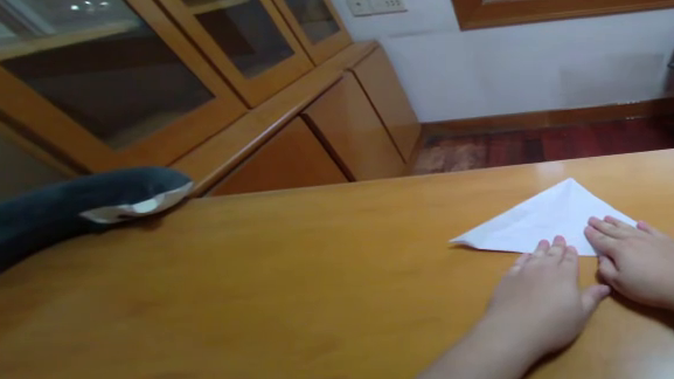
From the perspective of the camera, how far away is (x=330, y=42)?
1.567m

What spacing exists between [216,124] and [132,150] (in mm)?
208

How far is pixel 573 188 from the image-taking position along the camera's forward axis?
0.445 m

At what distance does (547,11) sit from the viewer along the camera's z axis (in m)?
1.226

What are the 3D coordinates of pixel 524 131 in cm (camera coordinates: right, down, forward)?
(89.8, -37.3, 175.8)

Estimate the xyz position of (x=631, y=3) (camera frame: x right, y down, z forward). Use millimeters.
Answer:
(1101, -1012, 1063)

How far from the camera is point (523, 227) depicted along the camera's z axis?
43.6 centimetres

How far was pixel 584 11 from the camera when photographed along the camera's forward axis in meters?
1.181

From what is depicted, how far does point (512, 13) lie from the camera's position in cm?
129.9

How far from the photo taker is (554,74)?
1480mm

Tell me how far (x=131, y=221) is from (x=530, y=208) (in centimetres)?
68.1

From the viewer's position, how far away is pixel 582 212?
414 mm

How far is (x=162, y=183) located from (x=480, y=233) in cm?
53.2

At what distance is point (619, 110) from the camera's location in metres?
1.517

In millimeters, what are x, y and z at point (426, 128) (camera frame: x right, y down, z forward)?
(426, -419, 2029)
